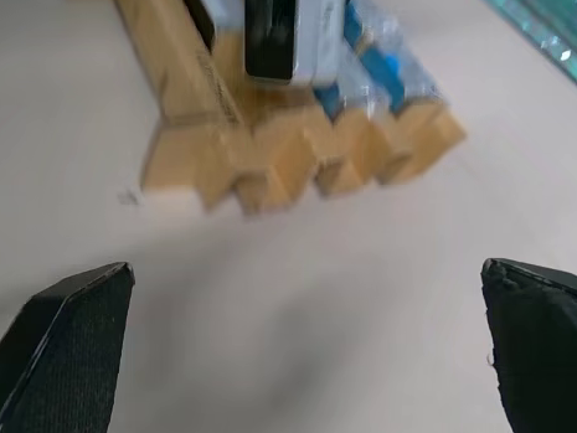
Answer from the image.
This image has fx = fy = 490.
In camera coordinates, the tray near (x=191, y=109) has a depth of 218 millimetres.
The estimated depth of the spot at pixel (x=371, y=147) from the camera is 250 millimetres.
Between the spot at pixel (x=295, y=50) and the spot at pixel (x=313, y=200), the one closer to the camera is the spot at pixel (x=295, y=50).
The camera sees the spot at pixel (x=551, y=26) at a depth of 469 millimetres.
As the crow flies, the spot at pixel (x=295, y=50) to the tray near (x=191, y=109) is 54 millimetres.
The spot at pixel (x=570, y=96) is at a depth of 464 millimetres.
